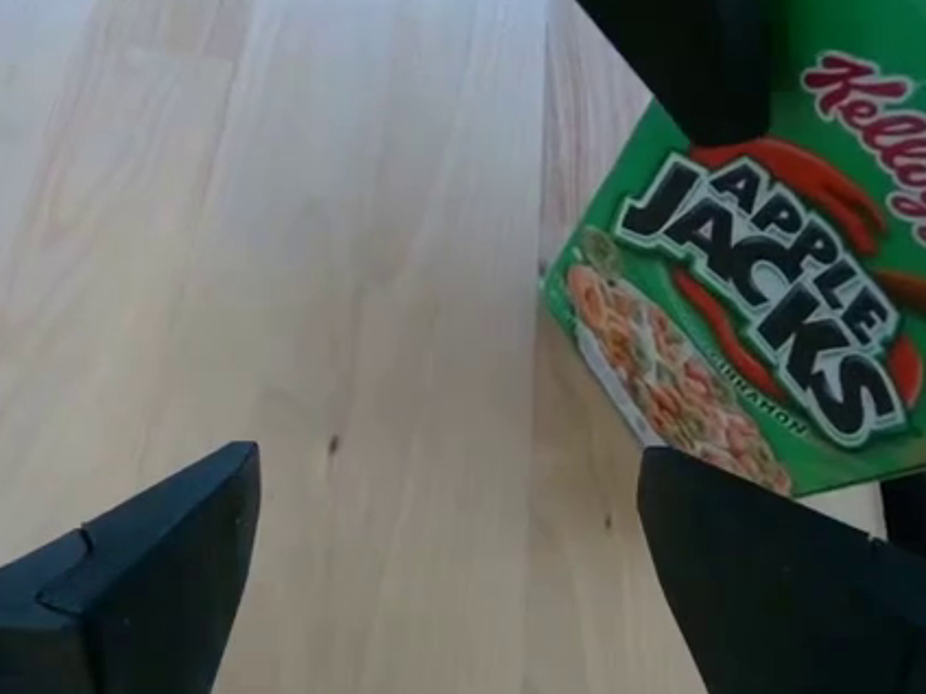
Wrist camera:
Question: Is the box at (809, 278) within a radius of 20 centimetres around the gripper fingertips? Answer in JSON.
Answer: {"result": true}

